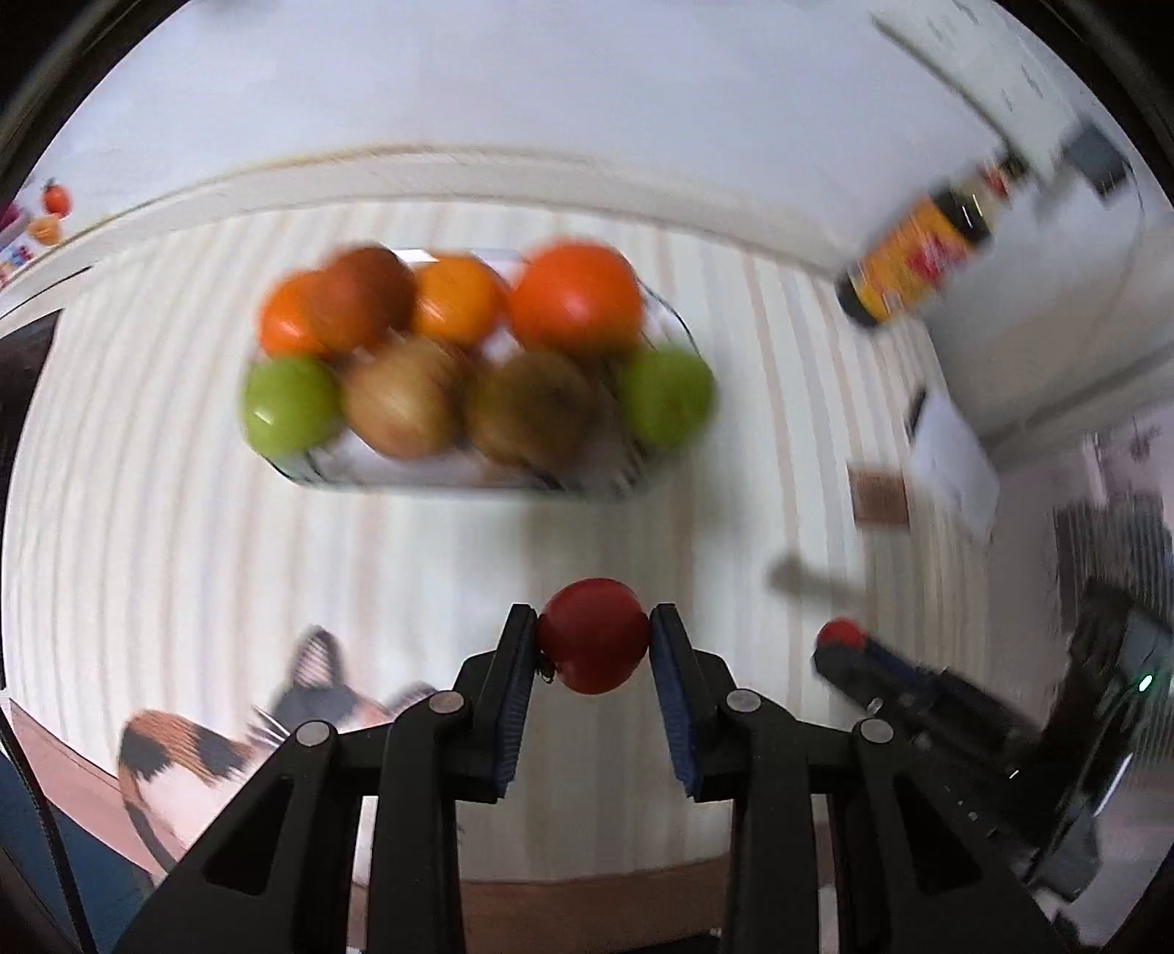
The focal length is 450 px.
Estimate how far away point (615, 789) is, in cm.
22.0
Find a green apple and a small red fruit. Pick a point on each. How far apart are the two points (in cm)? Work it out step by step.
Green apple: at (291, 409), depth: about 17.4 cm
Small red fruit: at (593, 630), depth: about 11.1 cm
Offset across the image: about 15.9 cm
Depth offset = 17.4 - 11.1 = 6.3 cm
Total distance = sqrt(offset across the image^2 + depth offset^2) = sqrt(15.9^2 + 6.3^2) = 17.1 cm
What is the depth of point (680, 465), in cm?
27.4
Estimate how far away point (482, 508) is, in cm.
24.2
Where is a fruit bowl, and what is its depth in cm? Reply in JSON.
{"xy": [613, 465], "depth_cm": 24.8}
